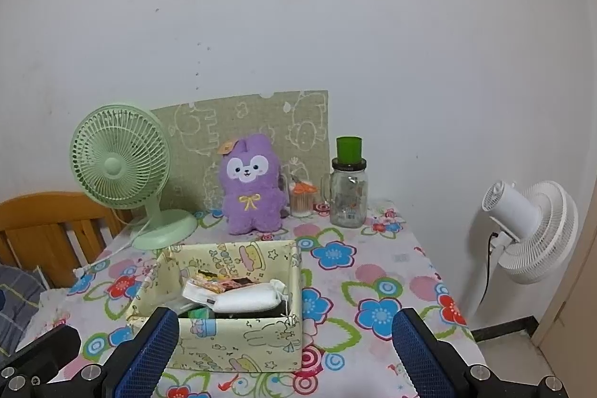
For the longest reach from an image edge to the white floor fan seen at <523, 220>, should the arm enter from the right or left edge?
Left.
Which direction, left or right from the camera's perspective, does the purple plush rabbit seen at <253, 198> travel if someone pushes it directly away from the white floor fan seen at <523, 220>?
Left.
